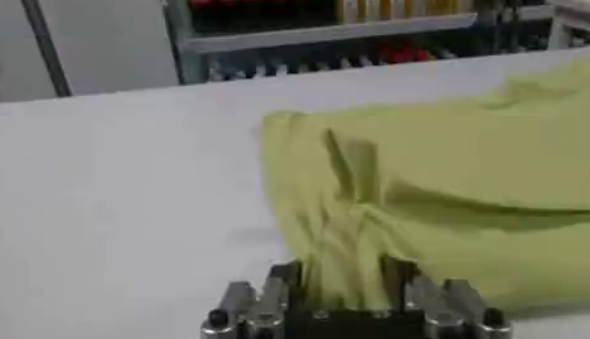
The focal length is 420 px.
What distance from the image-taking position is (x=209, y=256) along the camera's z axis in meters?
0.265

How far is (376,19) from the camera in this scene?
1250 mm

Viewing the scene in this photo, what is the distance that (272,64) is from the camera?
1.396m

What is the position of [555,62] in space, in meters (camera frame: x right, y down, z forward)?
(0.354, -0.145, 0.543)

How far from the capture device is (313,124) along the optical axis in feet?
1.372

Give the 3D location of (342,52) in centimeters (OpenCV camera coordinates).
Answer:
(16.8, -41.2, 145.9)

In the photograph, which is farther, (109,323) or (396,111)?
(396,111)

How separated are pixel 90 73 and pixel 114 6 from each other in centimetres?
30.5

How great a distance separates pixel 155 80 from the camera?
71.36 inches

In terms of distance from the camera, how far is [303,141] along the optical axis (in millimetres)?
387

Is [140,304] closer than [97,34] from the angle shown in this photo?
Yes

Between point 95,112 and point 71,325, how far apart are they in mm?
360

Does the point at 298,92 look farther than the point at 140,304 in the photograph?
Yes

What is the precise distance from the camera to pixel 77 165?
401mm

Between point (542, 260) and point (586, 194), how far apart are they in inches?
3.66

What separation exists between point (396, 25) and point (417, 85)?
0.812 m

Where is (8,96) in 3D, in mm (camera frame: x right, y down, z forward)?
(-1203, -307, 1808)

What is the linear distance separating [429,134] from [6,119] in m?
0.506

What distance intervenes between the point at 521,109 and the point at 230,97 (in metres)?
0.335

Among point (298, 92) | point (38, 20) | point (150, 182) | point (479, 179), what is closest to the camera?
point (479, 179)

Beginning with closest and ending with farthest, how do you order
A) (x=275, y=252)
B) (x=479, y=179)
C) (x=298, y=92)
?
(x=275, y=252), (x=479, y=179), (x=298, y=92)

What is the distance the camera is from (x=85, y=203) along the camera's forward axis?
33.7 cm

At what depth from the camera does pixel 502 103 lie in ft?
1.416
